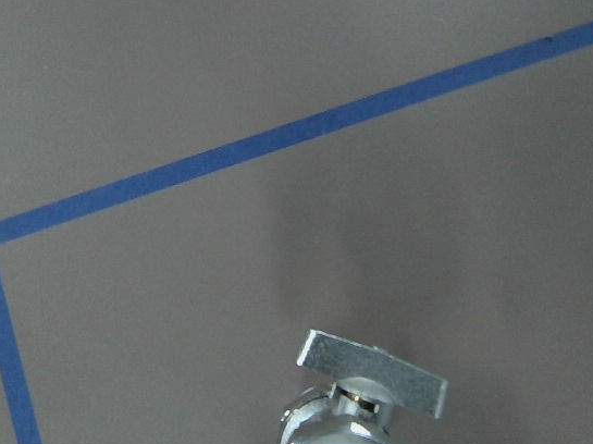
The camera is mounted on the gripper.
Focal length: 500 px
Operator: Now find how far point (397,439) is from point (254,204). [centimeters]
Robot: Around 11.4 cm.
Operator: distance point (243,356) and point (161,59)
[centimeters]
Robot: I'd say 13.6 cm.
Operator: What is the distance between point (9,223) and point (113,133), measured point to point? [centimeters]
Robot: Roughly 6.0 cm in a straight line.
